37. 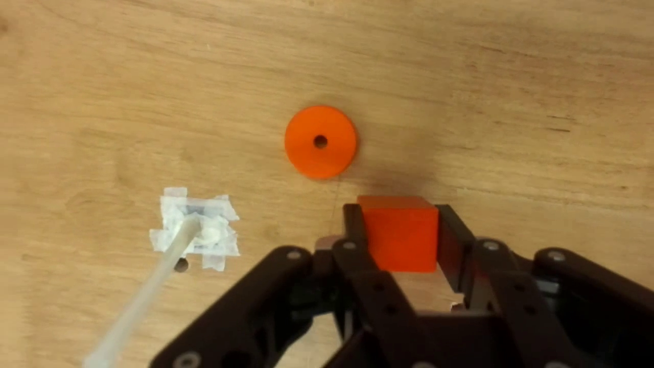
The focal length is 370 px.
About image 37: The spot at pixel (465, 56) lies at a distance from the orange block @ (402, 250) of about 0.105 m.
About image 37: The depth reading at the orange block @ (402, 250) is 0.160 m.
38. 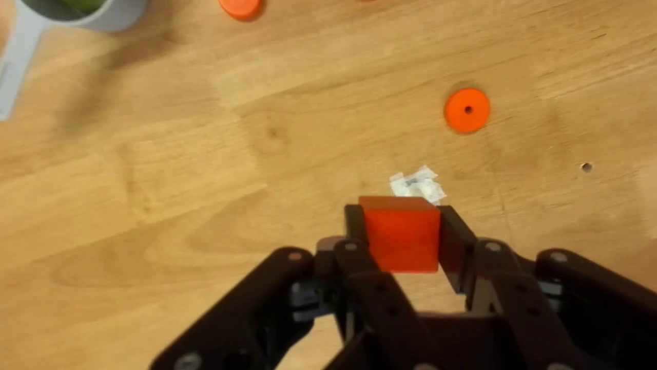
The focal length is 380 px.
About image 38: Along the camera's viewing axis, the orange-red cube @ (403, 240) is 0.159 m out.
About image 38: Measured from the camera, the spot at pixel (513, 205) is 0.349 m away.
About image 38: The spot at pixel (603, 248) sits 0.356 m from the camera.
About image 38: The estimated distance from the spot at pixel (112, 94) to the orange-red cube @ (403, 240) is 0.305 m.
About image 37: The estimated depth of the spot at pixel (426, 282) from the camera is 0.210 m.
